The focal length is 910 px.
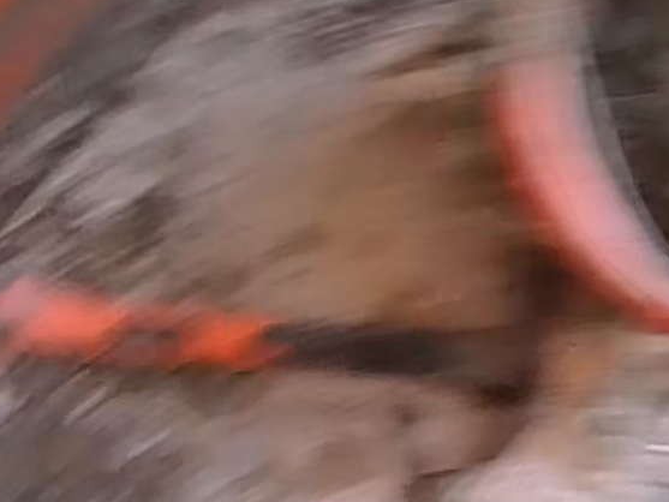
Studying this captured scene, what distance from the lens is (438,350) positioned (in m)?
0.509

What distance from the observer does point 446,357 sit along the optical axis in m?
0.508

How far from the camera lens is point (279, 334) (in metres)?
0.511

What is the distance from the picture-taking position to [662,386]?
1.622ft

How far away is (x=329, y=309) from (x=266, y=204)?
7.2 cm

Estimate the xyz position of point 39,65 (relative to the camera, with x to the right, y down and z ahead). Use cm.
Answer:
(-18.1, -11.2, 55.1)

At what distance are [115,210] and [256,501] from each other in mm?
189

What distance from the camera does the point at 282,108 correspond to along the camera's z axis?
53.9cm

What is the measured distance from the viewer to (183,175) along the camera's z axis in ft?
1.758

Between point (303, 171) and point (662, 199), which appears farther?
point (303, 171)

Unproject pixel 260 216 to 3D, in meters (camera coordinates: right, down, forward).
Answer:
(-0.044, -0.019, 0.529)

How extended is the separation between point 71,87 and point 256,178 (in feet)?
0.426

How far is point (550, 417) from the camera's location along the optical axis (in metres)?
0.497

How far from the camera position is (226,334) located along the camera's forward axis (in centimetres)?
50.3

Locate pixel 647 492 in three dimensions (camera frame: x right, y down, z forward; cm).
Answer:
(16.7, 13.1, 49.2)

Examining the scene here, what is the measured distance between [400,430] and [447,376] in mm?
40

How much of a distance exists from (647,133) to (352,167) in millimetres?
158

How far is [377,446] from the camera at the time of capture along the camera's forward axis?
0.505 metres

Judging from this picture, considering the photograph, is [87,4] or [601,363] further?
[87,4]

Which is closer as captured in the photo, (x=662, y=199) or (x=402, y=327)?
(x=662, y=199)

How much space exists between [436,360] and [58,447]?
22.3 cm
